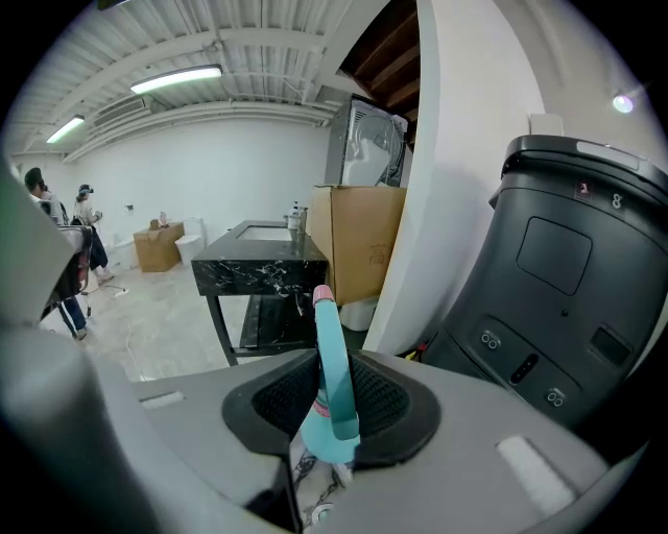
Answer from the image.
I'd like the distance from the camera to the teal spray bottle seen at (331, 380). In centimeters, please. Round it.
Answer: around 8 cm
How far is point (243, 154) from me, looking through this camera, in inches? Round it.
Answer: around 82 in
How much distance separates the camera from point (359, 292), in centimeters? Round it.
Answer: around 65 cm
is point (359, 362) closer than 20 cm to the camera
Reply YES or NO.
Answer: YES
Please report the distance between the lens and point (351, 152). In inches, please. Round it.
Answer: around 41 in
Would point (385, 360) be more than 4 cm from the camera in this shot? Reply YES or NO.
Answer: YES
